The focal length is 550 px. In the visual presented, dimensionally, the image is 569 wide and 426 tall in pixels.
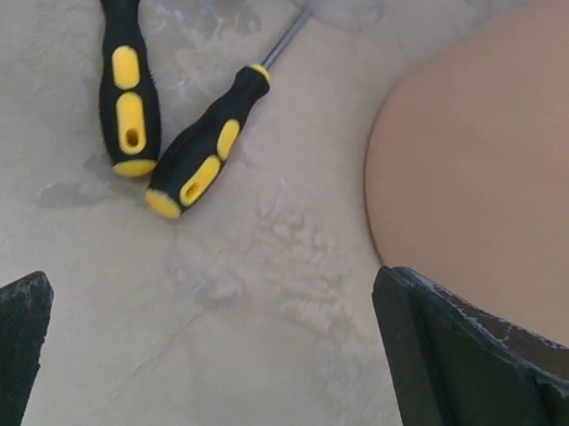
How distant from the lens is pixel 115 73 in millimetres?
256

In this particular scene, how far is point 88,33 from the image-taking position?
27.5 cm

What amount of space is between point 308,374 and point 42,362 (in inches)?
5.83

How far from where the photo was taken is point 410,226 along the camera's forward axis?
1.034 ft

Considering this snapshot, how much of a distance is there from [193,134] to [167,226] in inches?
2.01

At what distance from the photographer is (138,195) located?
281mm

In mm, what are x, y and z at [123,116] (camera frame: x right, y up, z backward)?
(-77, 46, -253)

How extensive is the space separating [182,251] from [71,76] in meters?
0.108

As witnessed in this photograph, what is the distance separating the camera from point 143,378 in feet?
0.895

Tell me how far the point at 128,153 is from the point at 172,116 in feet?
0.161

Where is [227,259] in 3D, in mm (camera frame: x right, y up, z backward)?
(-32, -25, -303)

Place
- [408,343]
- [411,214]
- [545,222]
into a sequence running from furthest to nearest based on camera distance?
[411,214]
[545,222]
[408,343]

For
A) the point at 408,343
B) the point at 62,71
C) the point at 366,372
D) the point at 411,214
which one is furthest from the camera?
the point at 366,372

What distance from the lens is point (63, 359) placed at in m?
0.254

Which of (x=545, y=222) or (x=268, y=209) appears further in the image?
(x=268, y=209)

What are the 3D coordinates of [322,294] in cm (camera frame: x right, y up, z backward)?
(2.2, -4.9, -33.3)

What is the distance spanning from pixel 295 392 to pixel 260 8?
0.758 feet

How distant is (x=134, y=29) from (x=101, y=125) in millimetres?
52

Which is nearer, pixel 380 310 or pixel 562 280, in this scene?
pixel 380 310

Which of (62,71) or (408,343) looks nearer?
(408,343)

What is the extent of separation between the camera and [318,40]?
35.2 cm

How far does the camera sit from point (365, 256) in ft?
1.158

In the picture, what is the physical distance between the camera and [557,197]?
9.15 inches
